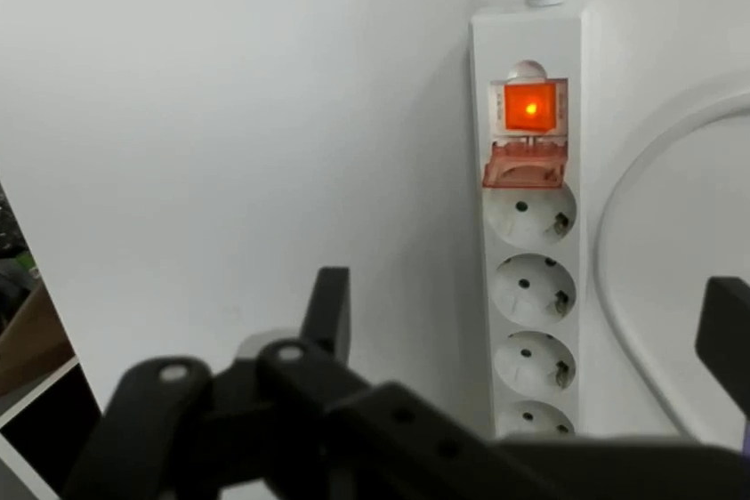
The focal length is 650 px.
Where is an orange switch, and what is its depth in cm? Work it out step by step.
Position in the image: (530, 97)
Opposite edges: (505, 108), (555, 106)
Size in the image = sqrt((555 - 505)^2 + (108 - 106)^2) = 50 px
True size: about 2.2 cm
Distance = focal length * true size / size in the image = 650 * 2.2 / 50 = 28.6 cm
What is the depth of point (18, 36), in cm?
39.3
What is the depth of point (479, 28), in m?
0.287
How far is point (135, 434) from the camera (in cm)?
9.3
